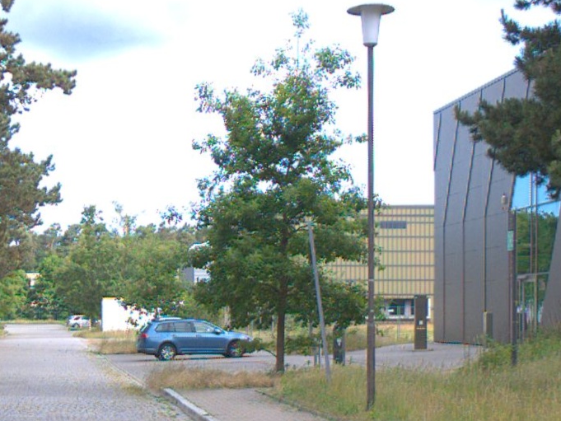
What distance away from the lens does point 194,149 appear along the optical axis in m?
31.3

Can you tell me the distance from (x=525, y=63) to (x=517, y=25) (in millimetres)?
1096

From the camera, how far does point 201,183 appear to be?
2882 centimetres

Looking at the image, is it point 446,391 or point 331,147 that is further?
point 331,147

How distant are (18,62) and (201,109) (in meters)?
15.9

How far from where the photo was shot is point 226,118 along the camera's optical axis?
30166 millimetres

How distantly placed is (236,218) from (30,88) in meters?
18.7

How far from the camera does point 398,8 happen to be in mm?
18964

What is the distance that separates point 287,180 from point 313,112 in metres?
1.51

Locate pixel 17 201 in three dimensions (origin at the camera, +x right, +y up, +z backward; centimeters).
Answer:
(-1276, 47, -6419)

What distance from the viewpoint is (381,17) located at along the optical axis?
18.9 metres

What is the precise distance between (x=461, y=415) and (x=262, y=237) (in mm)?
12799

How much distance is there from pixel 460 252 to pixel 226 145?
27.9m

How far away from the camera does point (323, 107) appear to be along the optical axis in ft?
96.8

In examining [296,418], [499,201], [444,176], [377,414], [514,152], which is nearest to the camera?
[377,414]

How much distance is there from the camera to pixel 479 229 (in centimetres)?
5472

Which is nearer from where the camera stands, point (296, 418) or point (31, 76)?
point (296, 418)

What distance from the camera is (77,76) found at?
4643cm

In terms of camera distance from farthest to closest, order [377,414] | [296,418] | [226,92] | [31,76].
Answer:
[31,76] → [226,92] → [296,418] → [377,414]

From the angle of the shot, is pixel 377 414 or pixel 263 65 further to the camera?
pixel 263 65

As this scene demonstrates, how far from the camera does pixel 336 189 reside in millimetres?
32212

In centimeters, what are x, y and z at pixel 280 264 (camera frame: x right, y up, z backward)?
(0, -108, -2830)

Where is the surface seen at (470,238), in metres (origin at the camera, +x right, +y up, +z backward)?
(7.72, -1.13, -56.24)
